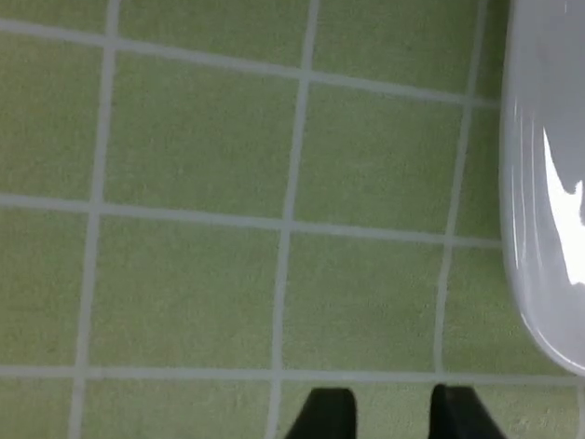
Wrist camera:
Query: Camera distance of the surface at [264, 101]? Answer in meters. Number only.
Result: 0.22
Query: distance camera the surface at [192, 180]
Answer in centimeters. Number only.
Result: 21
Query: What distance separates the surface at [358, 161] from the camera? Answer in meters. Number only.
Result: 0.23
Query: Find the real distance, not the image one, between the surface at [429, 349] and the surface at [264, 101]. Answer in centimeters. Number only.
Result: 9
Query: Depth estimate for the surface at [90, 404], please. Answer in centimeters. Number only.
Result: 22
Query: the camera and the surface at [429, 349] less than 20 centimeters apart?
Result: No.
